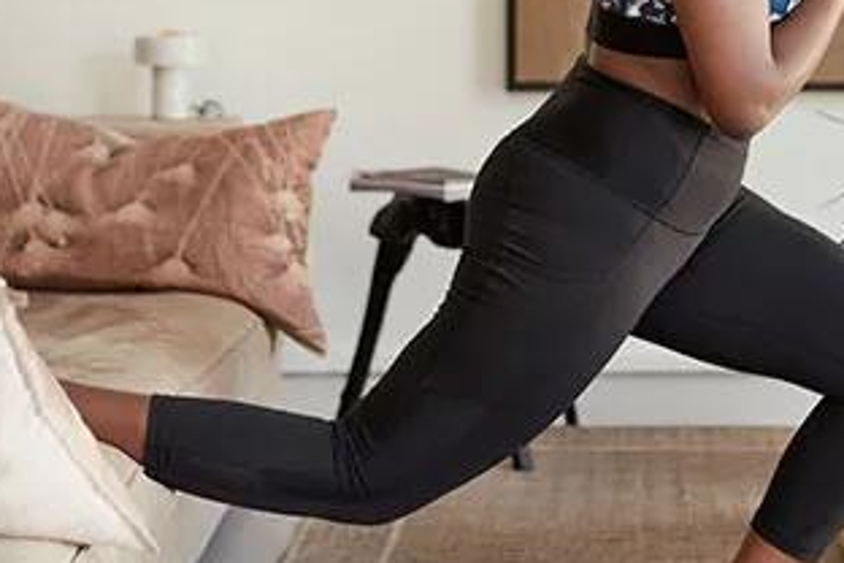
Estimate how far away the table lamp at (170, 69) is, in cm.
429.7
